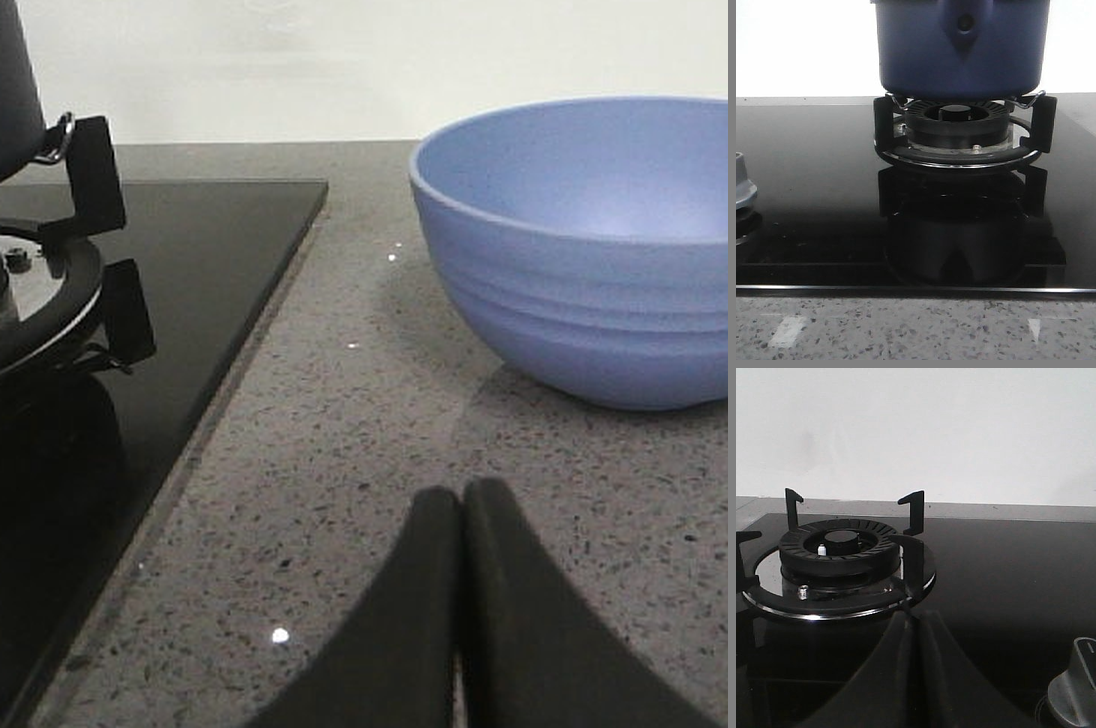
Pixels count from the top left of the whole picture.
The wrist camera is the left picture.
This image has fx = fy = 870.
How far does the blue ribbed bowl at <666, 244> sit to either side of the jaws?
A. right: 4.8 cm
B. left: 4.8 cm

A

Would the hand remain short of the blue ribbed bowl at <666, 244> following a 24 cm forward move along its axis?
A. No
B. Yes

A

